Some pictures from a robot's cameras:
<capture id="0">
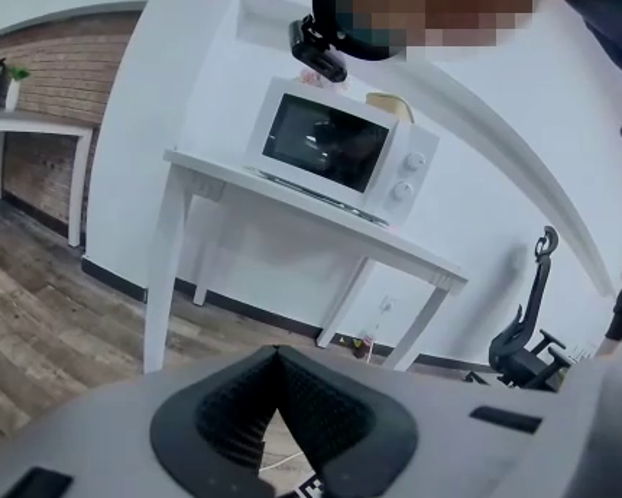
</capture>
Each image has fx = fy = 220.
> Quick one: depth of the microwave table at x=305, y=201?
16.1 inches, roughly.
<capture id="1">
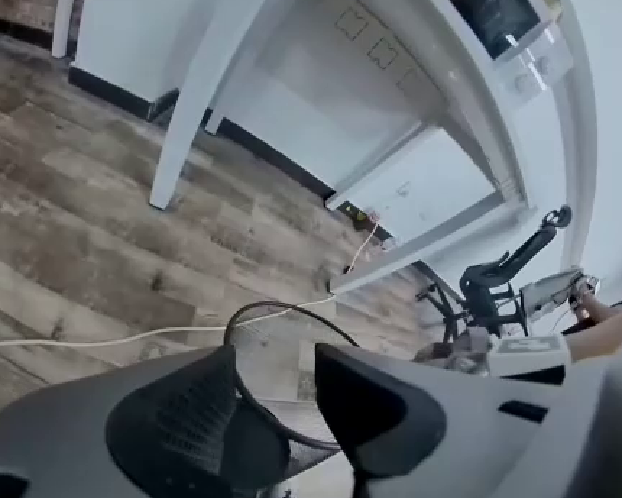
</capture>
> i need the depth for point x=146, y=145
23.4 inches, roughly.
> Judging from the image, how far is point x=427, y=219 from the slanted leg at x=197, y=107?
56.4 inches
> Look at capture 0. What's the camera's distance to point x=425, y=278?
Somewhere near 21.0 inches.
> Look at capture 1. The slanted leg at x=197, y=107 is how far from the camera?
Depth: 13.3 inches.
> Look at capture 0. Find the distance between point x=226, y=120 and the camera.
Roughly 33.0 inches.
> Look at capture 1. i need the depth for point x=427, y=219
About 54.4 inches.
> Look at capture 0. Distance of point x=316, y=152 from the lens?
Its depth is about 19.5 inches.
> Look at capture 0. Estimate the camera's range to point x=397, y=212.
Depth: 20.3 inches.
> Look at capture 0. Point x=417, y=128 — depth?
17.9 inches, roughly.
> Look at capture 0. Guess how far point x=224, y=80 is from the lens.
Maybe 30.6 inches.
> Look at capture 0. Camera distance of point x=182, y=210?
The camera is 16.7 inches from point x=182, y=210.
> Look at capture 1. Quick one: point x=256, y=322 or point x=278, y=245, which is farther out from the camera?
It's point x=278, y=245.
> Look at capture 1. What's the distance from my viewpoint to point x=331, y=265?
It's about 39.9 inches away.
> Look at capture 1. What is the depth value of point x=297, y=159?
Close to 40.8 inches.
